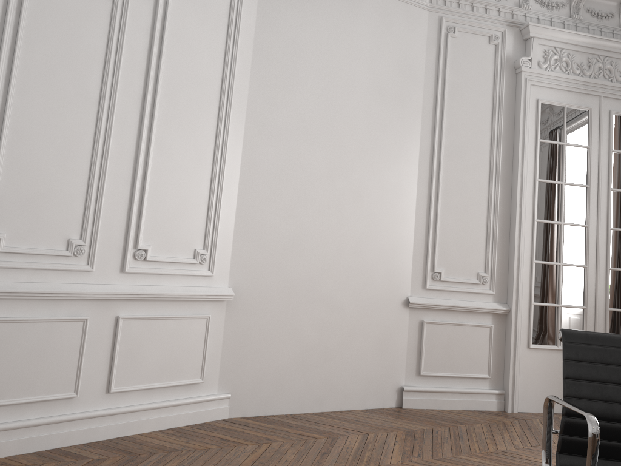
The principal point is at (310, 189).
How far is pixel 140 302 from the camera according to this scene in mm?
3051

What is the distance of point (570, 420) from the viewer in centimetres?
150

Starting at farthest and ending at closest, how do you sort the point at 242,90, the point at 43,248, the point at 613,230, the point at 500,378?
the point at 613,230
the point at 500,378
the point at 242,90
the point at 43,248

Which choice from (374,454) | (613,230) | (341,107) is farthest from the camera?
(613,230)

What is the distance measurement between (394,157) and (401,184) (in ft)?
0.71

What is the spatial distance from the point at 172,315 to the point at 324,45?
2146 mm

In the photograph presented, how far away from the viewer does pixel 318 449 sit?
300 centimetres

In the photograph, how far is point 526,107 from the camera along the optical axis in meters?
4.42

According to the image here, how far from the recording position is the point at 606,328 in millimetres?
4381

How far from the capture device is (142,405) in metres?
3.03

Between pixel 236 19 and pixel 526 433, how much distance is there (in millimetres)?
3404

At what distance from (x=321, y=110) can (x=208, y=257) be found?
1326mm

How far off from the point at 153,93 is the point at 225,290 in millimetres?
1290

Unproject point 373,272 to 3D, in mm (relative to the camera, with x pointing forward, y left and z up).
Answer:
(3987, -471, -615)

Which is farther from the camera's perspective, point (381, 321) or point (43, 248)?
point (381, 321)

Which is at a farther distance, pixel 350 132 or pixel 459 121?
pixel 459 121

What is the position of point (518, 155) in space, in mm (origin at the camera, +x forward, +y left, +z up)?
(4360, -1689, 275)

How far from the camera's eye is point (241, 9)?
357 centimetres

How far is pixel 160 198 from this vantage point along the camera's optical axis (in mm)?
3149

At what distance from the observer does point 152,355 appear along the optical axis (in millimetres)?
3079

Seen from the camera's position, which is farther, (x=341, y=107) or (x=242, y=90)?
(x=341, y=107)

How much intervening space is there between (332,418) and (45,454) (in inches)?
69.2

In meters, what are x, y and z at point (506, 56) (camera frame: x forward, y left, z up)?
(4.51, -1.65, 1.12)
